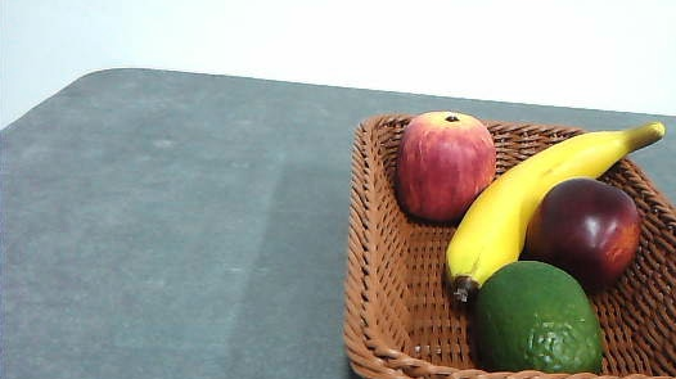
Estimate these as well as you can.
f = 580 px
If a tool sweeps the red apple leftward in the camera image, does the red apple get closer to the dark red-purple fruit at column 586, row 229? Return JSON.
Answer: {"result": "no"}
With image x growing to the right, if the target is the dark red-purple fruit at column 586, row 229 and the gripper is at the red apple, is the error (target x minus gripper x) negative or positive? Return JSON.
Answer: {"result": "positive"}
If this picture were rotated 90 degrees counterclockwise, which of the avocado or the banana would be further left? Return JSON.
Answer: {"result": "the banana"}
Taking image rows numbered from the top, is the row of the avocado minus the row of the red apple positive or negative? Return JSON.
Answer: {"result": "positive"}
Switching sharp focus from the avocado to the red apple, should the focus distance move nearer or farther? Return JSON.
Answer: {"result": "farther"}
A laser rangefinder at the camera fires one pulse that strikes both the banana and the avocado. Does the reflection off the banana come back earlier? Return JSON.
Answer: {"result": "no"}
